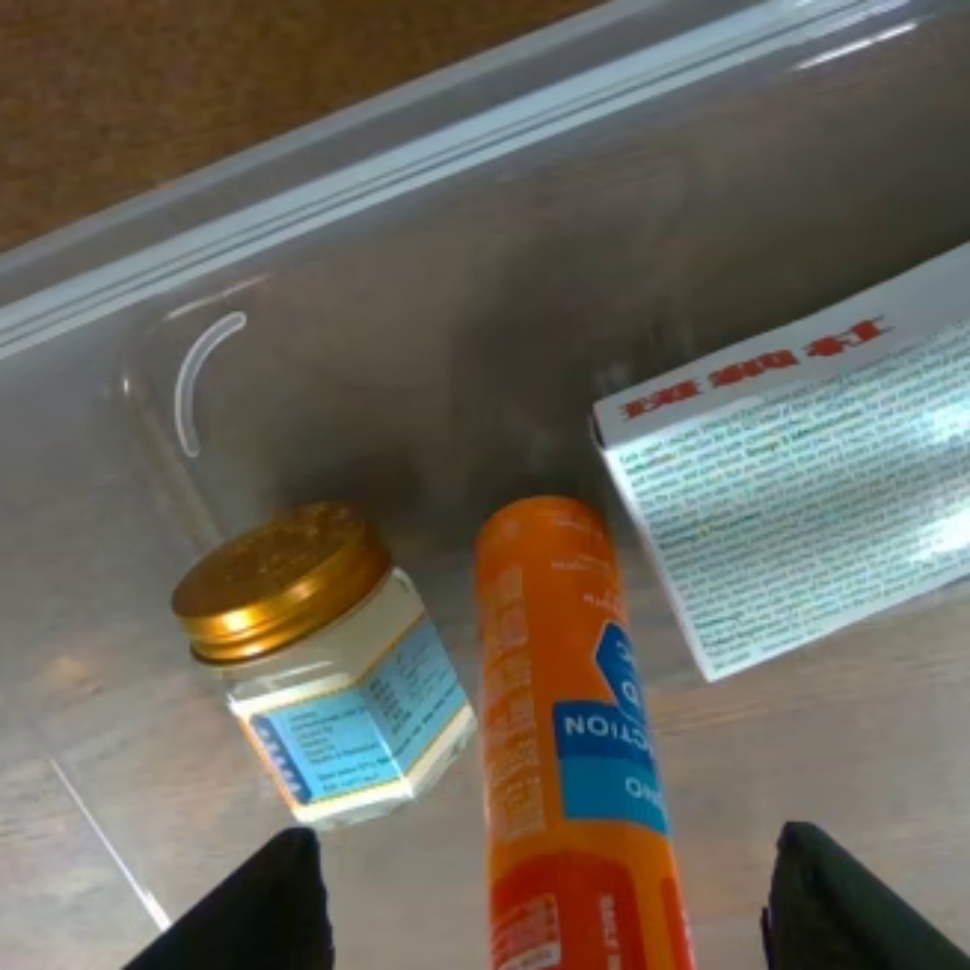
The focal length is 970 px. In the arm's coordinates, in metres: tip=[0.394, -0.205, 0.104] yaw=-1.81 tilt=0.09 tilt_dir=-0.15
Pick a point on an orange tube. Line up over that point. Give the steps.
Orange tube: pixel (538, 565)
Going straight down, the gripper lands at: (556, 581)
Error right in the image ≈ -0.003 m
Error up in the image ≈ 0.000 m
Image right, in the arm's axes = (cos(yaw), sin(yaw)) = (cos(-1.81), sin(-1.81)) = (-0.237, -0.972)
Image up, in the arm's axes = (-sin(yaw), cos(yaw)) = (0.972, -0.237)
Move = error right * image right + error up * image up = -0.003 * (-0.237, -0.972) + 0.000 * (0.972, -0.237) = (0.001, 0.003) m
Target = tip + move = (0.394, -0.205) + (0.001, 0.003) = (0.395, -0.202) m
Distance to move = sqrt(0.001^2 + 0.003^2) = 0.003 m
Already lined up (within 0.02 m)? 0.003 < 0.02, so yes
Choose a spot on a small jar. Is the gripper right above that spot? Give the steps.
Small jar: pixel (295, 606)
Going straight down, the gripper lands at: (556, 581)
Error right in the image ≈ -0.043 m
Error up in the image ≈ -0.003 m
Image right, in the arm's axes = (cos(yaw), sin(yaw)) = (cos(-1.81), sin(-1.81)) = (-0.237, -0.972)
Image up, in the arm's axes = (-sin(yaw), cos(yaw)) = (0.972, -0.237)
Move = error right * image right + error up * image up = -0.043 * (-0.237, -0.972) + (-0.003) * (0.972, -0.237) = (0.007, 0.043) m
Target = tip + move = (0.394, -0.205) + (0.007, 0.043) = (0.401, -0.162) m
Distance to move = sqrt(0.007^2 + 0.043^2) = 0.044 m
Lined up (within 0.02 m)? 0.044 >= 0.02, so no
